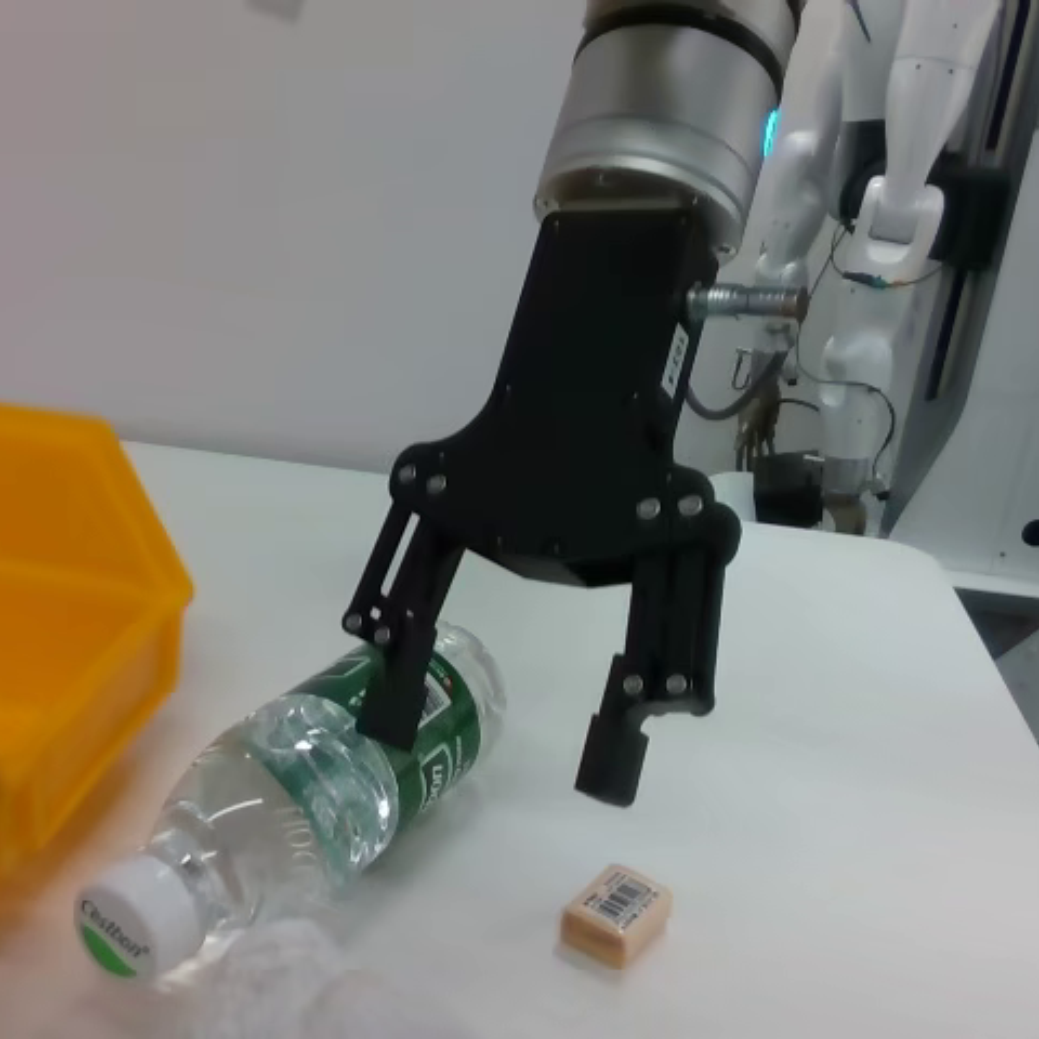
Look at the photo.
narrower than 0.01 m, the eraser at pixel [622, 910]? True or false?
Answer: false
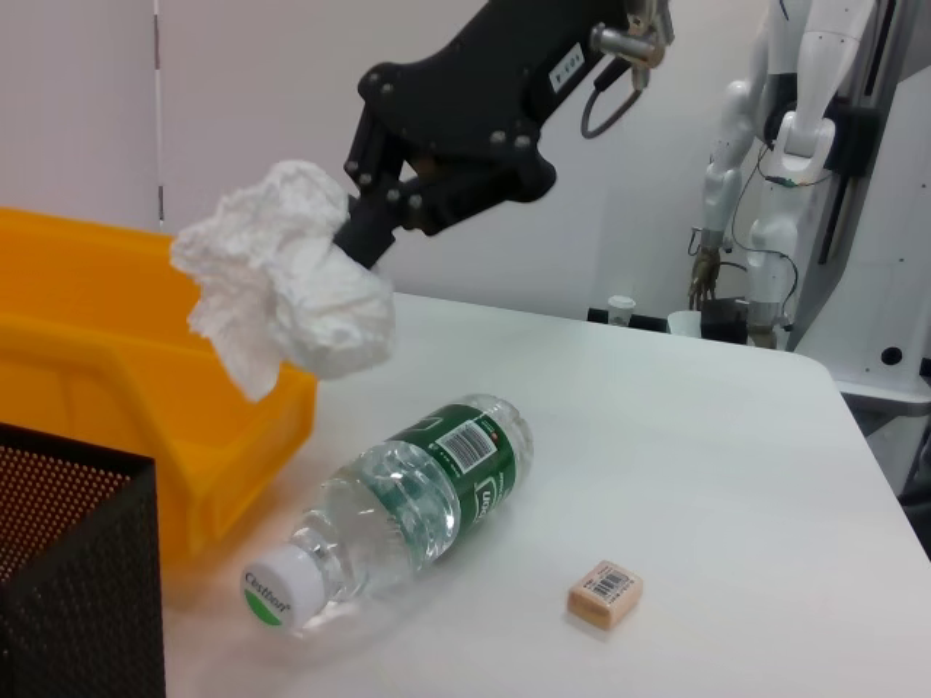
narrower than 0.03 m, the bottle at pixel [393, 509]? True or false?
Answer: false
